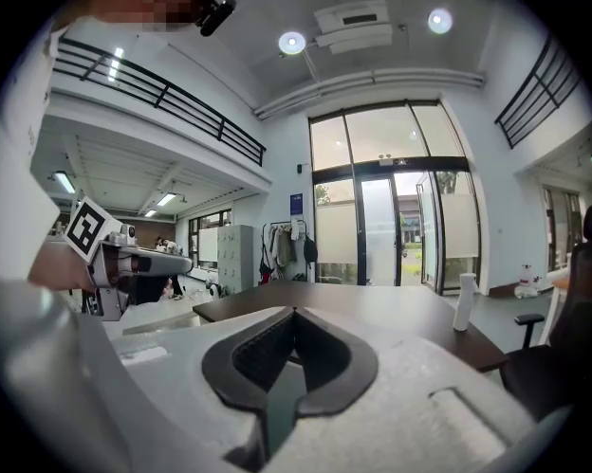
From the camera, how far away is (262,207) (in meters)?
3.31

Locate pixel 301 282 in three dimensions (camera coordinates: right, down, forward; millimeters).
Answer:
(41, 367, 1101)

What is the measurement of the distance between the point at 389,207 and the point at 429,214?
0.91 meters

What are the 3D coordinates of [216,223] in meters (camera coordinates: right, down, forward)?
(-2.613, -0.442, 4.401)

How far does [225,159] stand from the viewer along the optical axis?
212.5 cm

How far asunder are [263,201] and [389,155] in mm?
2888

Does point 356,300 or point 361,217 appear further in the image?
point 361,217

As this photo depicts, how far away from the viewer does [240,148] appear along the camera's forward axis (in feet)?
8.88

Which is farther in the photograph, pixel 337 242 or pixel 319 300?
pixel 337 242

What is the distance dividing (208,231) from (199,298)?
7.893 feet

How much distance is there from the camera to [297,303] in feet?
2.31

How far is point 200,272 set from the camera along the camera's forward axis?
458.4 centimetres

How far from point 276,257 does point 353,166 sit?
7.795 ft

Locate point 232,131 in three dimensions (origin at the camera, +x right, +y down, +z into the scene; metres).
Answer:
(-1.288, -2.149, 2.424)

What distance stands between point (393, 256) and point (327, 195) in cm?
178.3

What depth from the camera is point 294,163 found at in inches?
117.84

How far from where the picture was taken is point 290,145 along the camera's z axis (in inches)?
120.35

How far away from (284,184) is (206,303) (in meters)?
2.86

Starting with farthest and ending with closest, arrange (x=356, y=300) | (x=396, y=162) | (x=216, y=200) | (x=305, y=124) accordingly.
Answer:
(x=216, y=200) > (x=305, y=124) > (x=396, y=162) > (x=356, y=300)

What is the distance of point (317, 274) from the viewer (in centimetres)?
299.1

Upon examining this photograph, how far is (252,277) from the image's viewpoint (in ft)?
10.91

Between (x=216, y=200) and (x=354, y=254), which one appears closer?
(x=354, y=254)

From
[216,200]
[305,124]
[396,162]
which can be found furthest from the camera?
[216,200]
